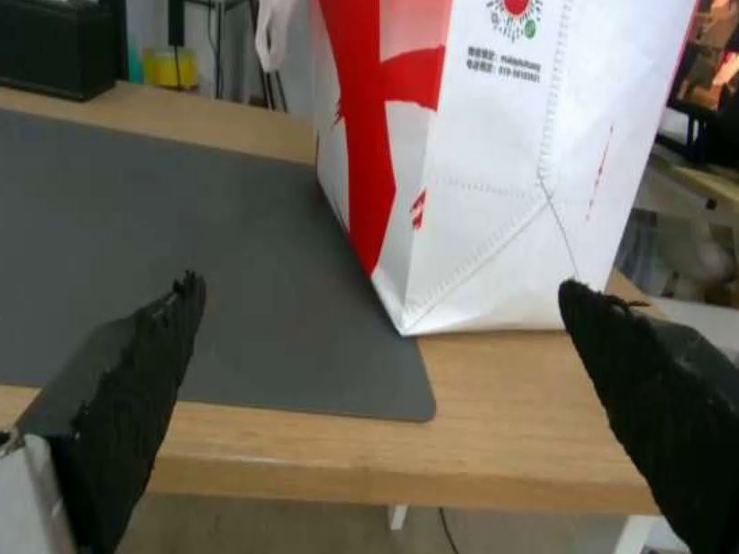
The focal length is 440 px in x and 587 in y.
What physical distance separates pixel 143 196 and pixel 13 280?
0.160 metres

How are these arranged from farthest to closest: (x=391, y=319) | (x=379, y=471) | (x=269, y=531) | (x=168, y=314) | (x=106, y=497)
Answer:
(x=269, y=531)
(x=391, y=319)
(x=379, y=471)
(x=168, y=314)
(x=106, y=497)

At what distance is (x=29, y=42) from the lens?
608 mm

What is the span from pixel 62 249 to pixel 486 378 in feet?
1.256

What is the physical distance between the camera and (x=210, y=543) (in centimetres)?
116.0

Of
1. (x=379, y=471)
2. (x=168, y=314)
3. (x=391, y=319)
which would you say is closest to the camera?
(x=168, y=314)

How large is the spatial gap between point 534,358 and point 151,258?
1.193 ft

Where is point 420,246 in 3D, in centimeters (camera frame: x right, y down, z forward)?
(3.9, -1.8, 34.7)

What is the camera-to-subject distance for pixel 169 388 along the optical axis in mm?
103

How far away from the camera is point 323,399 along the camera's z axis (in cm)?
32.3

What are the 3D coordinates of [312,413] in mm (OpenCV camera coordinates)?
(-42, 73, 313)

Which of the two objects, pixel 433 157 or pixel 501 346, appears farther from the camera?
pixel 501 346

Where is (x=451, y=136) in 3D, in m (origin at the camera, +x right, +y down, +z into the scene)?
(0.058, -0.076, 0.321)

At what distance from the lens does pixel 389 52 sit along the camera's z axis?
1.038 feet

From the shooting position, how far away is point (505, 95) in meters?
0.322

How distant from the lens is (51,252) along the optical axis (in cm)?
37.1

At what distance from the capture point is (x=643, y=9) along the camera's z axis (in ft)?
1.114

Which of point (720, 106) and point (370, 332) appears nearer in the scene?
point (370, 332)

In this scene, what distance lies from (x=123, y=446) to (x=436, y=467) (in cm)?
25.7

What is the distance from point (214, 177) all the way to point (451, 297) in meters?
0.336

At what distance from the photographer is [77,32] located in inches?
24.01

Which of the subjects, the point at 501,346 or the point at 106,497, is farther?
the point at 501,346

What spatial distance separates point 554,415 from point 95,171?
518mm
